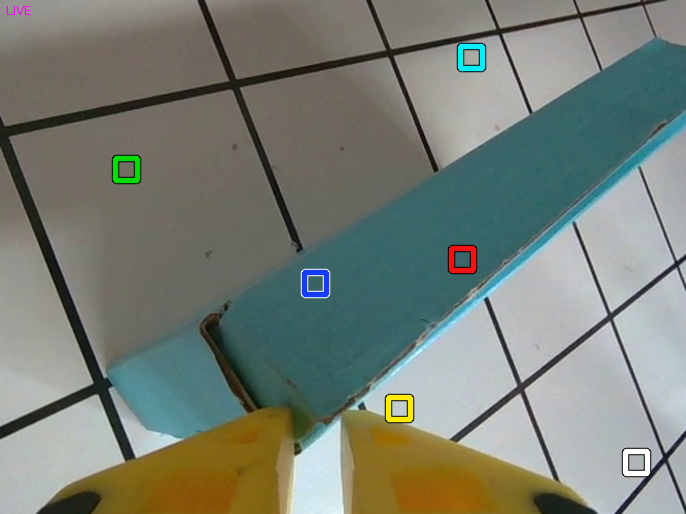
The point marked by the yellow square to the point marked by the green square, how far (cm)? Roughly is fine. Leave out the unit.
17

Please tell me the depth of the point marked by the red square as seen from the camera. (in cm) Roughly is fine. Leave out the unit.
12

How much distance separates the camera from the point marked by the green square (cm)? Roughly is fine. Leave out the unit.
21

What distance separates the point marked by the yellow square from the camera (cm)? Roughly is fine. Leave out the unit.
27

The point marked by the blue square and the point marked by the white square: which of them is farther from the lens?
point marked by the white square

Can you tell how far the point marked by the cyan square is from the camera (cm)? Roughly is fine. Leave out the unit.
34

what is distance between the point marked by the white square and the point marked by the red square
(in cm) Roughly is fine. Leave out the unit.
32

